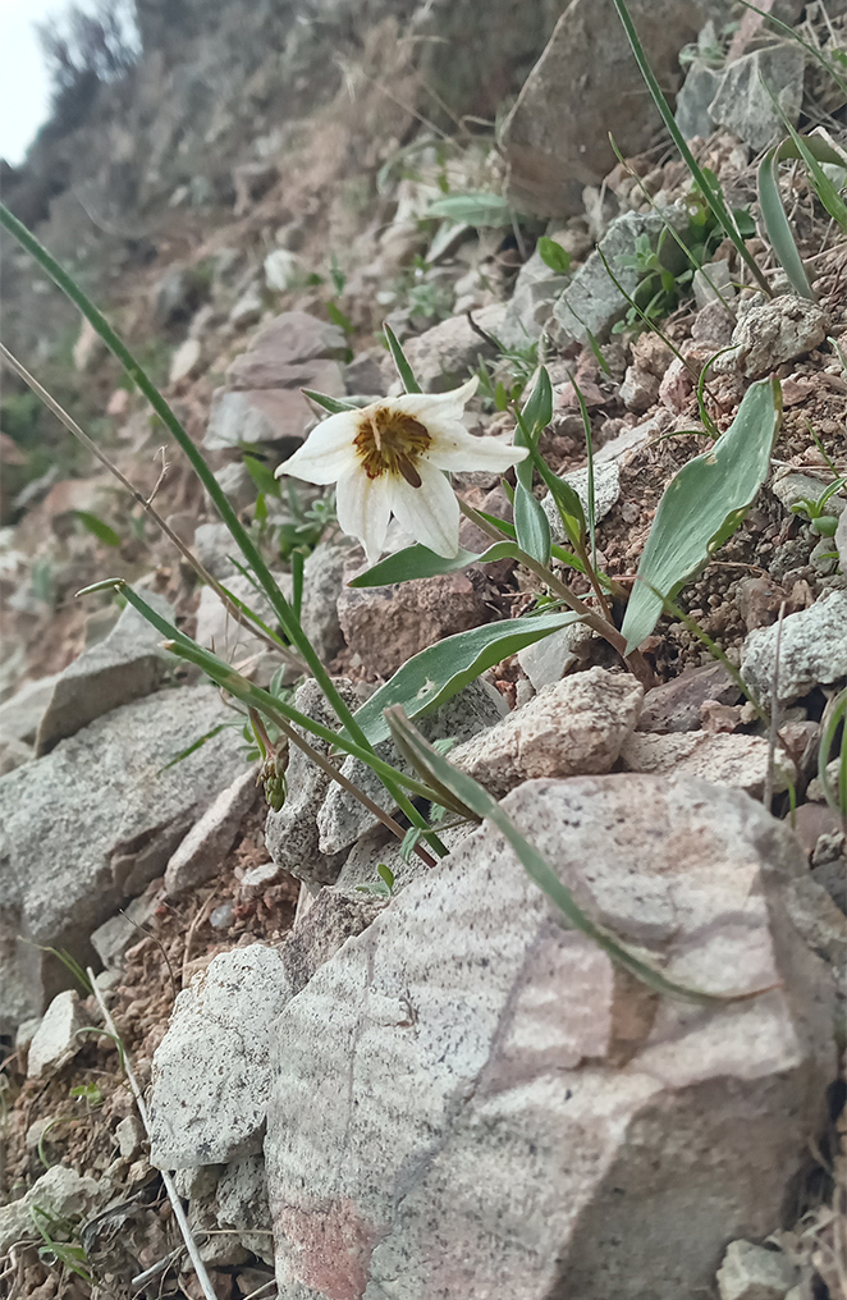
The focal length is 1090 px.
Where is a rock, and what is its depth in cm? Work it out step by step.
Location: (236, 1040)
Endpoints: (158, 1167), (329, 889)
Size in pixels = sqrt((329 - 158)**2 + (1167 - 889)**2) = 326 px
Actual size ~ 7.1 cm
Distance from the camera = focal length * actual size / size in pixels = 1090 * 7.1 / 326 = 23.7 cm
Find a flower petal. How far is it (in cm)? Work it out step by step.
Location: (472, 452)
Endpoints: (427, 448), (525, 457)
Size in pixels = sqrt((525 - 427)**2 + (457 - 448)**2) = 98 px
Actual size ~ 1.9 cm
Distance from the camera = focal length * actual size / size in pixels = 1090 * 1.9 / 98 = 21.1 cm
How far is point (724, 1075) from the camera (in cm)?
15.6
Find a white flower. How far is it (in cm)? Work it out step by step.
Location: (399, 466)
Endpoints: (277, 474), (523, 448)
Size in pixels = sqrt((523 - 277)**2 + (474 - 448)**2) = 247 px
Actual size ~ 4.9 cm
Distance from the camera = focal length * actual size / size in pixels = 1090 * 4.9 / 247 = 21.6 cm
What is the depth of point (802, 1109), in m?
0.16
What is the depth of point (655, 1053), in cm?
16.2
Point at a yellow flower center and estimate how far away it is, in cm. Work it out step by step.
Location: (392, 443)
Endpoints: (362, 416), (420, 476)
Size in pixels = sqrt((420 - 362)**2 + (476 - 416)**2) = 83 px
Actual size ~ 1.6 cm
Distance from the camera = focal length * actual size / size in pixels = 1090 * 1.6 / 83 = 21.0 cm
